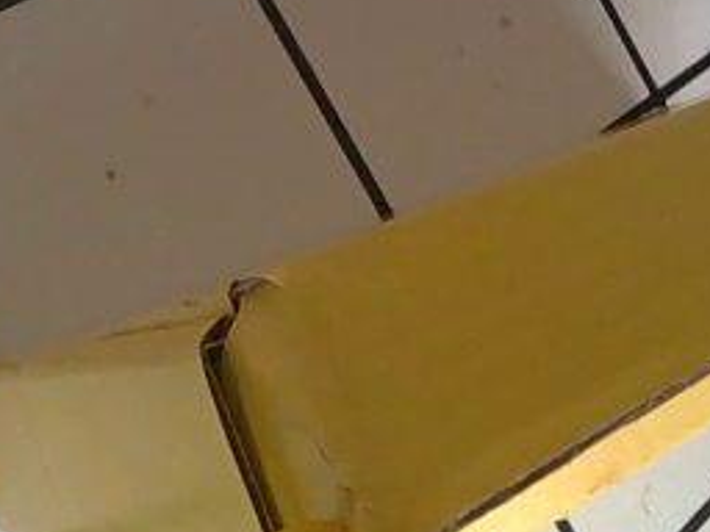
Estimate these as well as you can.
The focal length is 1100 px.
Find the distance between the spot at (x=353, y=48) and the camera. Give it in centimetres.
Answer:
26.8 cm
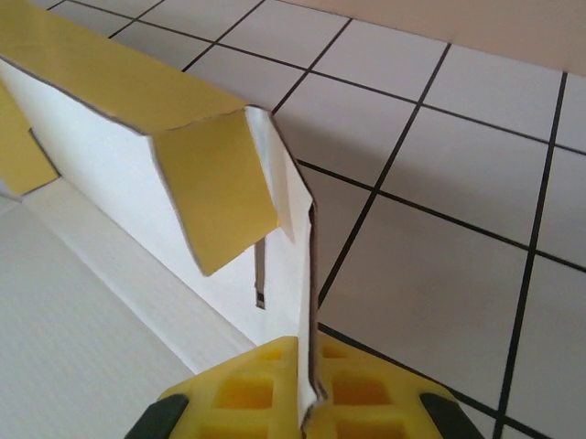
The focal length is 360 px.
Find the distance between the spot at (x=363, y=381) and the camera. Give it in centimetres.
Answer:
7.0 cm
